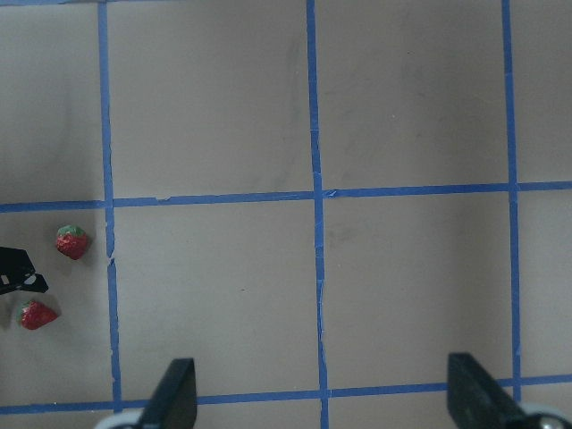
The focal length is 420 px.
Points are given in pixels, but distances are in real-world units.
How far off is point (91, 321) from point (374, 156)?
38.2 cm

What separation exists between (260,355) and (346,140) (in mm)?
273

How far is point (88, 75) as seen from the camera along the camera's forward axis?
47.4cm

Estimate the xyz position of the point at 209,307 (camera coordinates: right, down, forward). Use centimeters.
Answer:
(-9.1, 10.9, 48.8)

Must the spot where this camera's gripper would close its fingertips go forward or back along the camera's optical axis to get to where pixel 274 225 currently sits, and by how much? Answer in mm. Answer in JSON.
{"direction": "forward", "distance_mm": 327}

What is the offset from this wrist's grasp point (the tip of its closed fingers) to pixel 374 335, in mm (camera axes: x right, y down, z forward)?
(93, 86, 336)

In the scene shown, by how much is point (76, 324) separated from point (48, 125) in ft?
0.761

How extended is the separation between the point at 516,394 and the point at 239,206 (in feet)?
1.335

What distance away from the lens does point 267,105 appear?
1.584ft

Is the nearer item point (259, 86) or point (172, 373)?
point (172, 373)

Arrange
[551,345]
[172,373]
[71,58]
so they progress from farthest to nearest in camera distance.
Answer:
[551,345] → [71,58] → [172,373]

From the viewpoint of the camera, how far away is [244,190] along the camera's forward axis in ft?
1.592

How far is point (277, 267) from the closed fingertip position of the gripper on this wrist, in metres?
0.330

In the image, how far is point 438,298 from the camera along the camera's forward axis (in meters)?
0.498

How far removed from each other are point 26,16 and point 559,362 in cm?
75.1

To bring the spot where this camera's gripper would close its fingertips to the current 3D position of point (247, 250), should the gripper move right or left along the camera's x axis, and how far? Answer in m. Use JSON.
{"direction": "left", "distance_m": 0.059}

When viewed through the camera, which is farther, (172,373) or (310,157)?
(310,157)

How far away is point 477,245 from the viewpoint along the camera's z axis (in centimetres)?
49.8

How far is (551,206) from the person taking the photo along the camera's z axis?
0.499 m

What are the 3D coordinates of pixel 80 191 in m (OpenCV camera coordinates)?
(-0.237, -0.027, 0.477)

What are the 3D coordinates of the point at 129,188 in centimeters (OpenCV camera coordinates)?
(-18.2, -3.2, 48.0)

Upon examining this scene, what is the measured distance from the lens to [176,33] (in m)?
0.476

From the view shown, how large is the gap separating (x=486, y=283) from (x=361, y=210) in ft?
0.578

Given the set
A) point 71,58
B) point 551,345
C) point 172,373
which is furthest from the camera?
point 551,345

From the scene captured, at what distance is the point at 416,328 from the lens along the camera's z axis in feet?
1.633

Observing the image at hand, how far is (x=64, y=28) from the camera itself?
47.1 centimetres

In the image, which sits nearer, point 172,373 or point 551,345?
point 172,373
